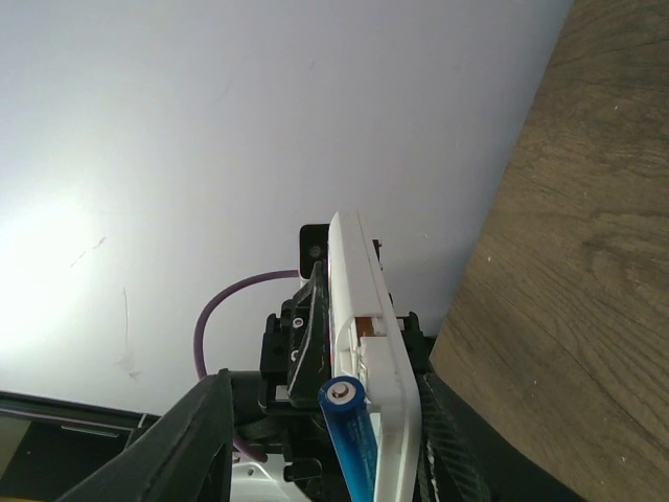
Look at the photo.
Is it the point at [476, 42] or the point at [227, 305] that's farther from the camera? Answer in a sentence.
Of the point at [476, 42] and the point at [227, 305], the camera is farther from the point at [227, 305].

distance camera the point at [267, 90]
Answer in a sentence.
In this image, the depth of the point at [267, 90] is roughly 0.572 m.

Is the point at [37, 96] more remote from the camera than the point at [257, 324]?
nope

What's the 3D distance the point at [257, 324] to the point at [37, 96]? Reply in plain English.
Straight-line distance, the point at [257, 324] to the point at [37, 96]: 0.467 m.

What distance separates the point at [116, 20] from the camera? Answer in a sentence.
Measured from the camera, the point at [116, 20] is 0.528 m away.

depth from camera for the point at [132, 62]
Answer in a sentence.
From where the picture was taken, the point at [132, 62] is about 0.548 m away.

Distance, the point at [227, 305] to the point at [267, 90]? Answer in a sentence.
A string stretched from the point at [227, 305] to the point at [267, 90] would measure 0.354 m.

